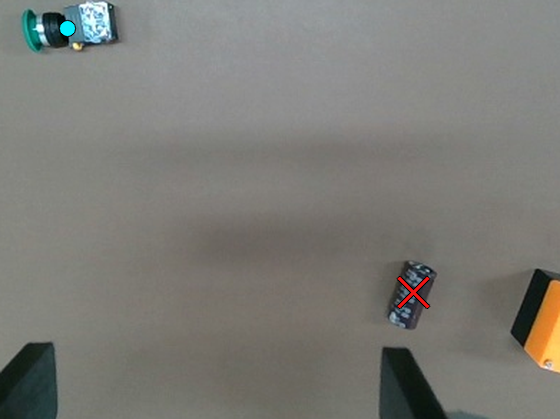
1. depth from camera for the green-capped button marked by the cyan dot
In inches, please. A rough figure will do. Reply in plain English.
In this image, the depth of the green-capped button marked by the cyan dot is roughly 20 in.
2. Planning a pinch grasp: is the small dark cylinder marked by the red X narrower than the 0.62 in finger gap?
no
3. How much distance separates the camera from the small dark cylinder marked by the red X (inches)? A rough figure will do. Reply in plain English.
The camera is separated from the small dark cylinder marked by the red X by 21 in.
